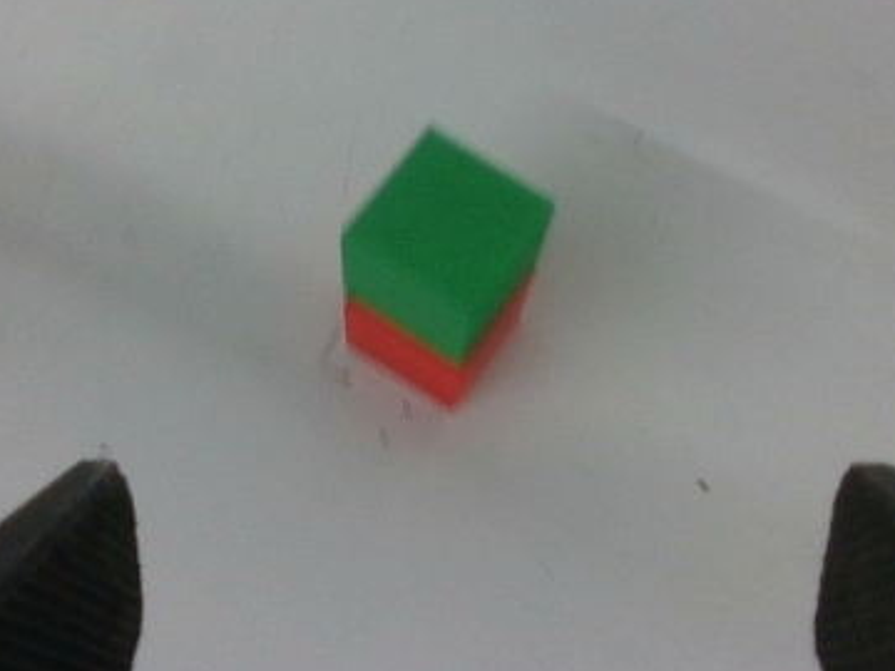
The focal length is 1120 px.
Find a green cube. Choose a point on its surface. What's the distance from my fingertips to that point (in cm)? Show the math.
Where the fingertips would meet: pixel (468, 562), depth ≈ 11.9 cm
Green cube: pixel (446, 232), depth ≈ 34.5 cm
Ahead = object depth - fingertip depth = 34.5 - 11.9 = 22.6 cm
Right of the fingertips ≈ 0.7 cm
Down from the fingertips ≈ -4.0 cm
Total distance = √(ahead² + right² + down²) = √(22.6² + 0.7² + (-4.0)²) = 23.0 cm
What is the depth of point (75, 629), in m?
0.099
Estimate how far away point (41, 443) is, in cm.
41.8
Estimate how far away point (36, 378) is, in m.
0.428
